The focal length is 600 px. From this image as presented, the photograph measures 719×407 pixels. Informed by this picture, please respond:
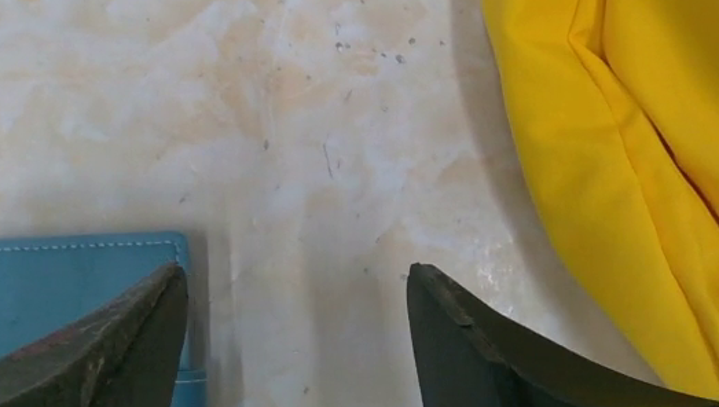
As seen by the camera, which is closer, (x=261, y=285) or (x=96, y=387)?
(x=96, y=387)

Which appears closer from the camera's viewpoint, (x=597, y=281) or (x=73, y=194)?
(x=597, y=281)

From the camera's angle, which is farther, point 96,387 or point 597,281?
point 597,281

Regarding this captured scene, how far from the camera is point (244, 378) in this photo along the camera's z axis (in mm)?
192

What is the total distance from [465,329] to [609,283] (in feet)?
0.256

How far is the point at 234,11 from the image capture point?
20.7 cm

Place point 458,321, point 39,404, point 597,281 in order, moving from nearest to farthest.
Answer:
point 39,404, point 458,321, point 597,281

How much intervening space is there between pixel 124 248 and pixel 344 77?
9.2cm

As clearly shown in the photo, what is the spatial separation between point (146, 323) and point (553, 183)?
11.6cm

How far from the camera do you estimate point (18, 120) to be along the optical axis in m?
0.201

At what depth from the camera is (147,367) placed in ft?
0.380

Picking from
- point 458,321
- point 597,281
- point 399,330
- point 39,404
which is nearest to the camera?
point 39,404

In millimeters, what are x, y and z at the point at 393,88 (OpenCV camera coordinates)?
(11, -39, 204)

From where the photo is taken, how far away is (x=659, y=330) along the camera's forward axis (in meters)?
0.157

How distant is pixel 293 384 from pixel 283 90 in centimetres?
9.8

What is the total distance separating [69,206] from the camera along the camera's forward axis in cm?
19.8

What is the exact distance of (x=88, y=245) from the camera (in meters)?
0.181

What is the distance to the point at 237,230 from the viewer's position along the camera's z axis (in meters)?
0.197

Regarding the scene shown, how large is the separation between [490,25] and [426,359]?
104 millimetres

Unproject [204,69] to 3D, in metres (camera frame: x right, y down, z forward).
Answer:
(-0.055, -0.047, 0.204)

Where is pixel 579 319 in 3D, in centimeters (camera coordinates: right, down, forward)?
(7.0, 3.7, 19.5)

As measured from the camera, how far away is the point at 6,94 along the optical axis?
0.202m

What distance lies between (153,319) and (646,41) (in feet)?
0.480
